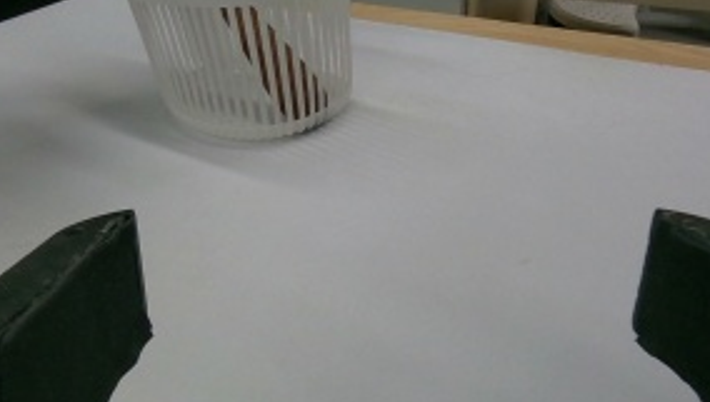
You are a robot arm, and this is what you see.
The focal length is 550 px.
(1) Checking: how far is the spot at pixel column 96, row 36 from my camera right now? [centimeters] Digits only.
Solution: 50.3
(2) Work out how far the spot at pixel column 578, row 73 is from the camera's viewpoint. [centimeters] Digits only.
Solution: 36.5
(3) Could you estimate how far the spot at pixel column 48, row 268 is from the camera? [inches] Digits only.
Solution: 2.8
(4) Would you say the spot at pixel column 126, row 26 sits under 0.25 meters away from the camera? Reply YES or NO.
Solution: NO
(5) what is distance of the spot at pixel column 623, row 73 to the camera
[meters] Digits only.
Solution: 0.359
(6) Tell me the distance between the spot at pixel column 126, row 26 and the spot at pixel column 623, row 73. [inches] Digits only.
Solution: 17.4
